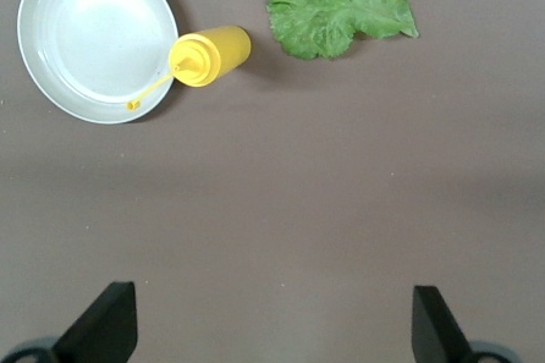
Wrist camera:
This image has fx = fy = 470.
[INFO] the green lettuce leaf depth (from camera): 51.7 cm
[INFO] the green lettuce leaf lateral offset from jaws: 4.4 cm right
[INFO] TCP correction for the yellow squeeze bottle: 7.5 cm left, 8.8 cm up
[INFO] TCP to the yellow squeeze bottle along tool axis: 26.0 cm
[INFO] vertical gripper jog to the green lettuce leaf in wrist frame: 14.8 cm up
